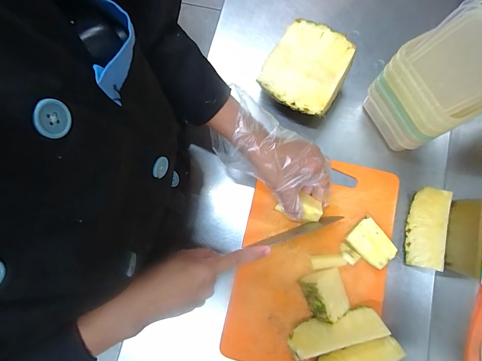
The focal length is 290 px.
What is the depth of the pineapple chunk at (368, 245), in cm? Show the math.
Endpoints: (356, 225), (390, 260)
Real span ~ 6.8 cm
Span in the image = sqrt((390 - 356)**2 + (260 - 225)**2) = 49 px
Depth = focal length * real span / span in the image = 290 * 6.8 / 49 = 40.2 cm
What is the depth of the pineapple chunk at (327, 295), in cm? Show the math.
Endpoints: (317, 271), (334, 322)
Real span ~ 6.9 cm
Span in the image = sqrt((334 - 317)**2 + (322 - 271)**2) = 54 px
Depth = focal length * real span / span in the image = 290 * 6.9 / 54 = 37.1 cm
